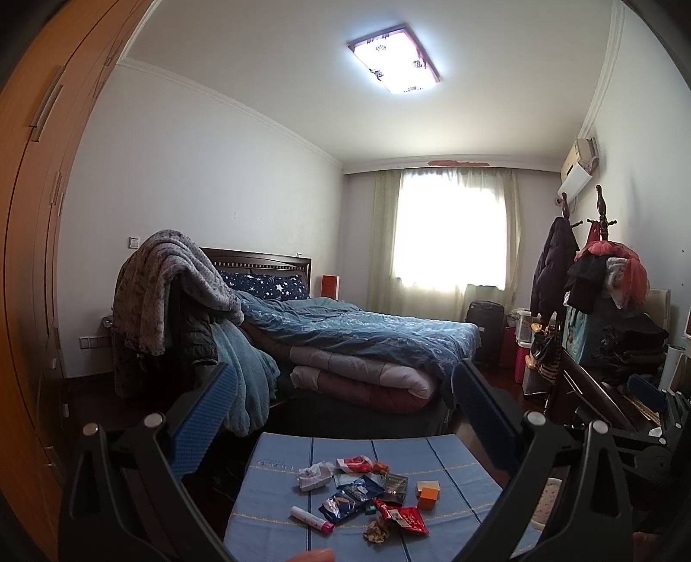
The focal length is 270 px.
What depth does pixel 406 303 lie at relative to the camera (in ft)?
11.364

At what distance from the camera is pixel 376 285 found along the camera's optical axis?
12.031 ft

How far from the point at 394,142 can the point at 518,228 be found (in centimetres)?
189.1

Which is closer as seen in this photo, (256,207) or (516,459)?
(516,459)

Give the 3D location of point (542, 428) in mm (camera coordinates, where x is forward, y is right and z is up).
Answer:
(62, 67, -48)

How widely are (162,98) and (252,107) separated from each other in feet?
3.397

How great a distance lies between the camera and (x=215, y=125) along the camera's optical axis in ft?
6.470

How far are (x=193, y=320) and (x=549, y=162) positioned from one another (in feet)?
12.684

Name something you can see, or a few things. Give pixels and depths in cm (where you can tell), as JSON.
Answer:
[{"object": "crumpled tissue", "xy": [313, 474], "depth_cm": 46.6}, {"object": "blue cloth", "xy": [277, 502], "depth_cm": 39.0}, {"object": "blue wrapper", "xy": [350, 497], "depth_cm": 40.8}, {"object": "white tube", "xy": [311, 519]}, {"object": "orange box", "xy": [428, 493], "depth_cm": 40.1}, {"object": "red wrapper", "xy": [402, 519]}]

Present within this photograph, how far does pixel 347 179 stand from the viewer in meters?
3.952

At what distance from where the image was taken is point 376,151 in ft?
10.822

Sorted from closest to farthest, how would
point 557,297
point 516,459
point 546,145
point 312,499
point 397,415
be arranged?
point 516,459, point 312,499, point 397,415, point 557,297, point 546,145

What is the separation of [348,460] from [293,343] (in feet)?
2.005

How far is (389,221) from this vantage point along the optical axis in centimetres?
358.8

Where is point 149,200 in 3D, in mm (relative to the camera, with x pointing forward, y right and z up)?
(1589, -1561, 686)

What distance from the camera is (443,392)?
78.1cm

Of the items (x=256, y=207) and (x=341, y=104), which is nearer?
(x=341, y=104)

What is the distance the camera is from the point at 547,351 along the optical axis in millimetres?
1496
